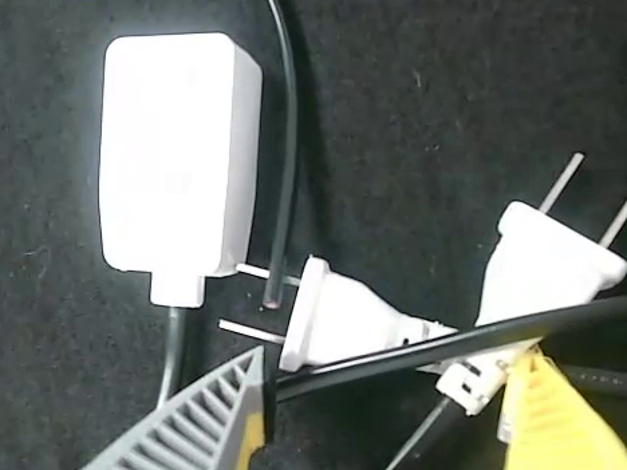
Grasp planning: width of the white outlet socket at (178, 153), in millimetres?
34mm.

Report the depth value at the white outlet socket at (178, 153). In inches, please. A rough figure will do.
5in.

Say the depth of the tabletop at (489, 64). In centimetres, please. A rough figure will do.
13cm.

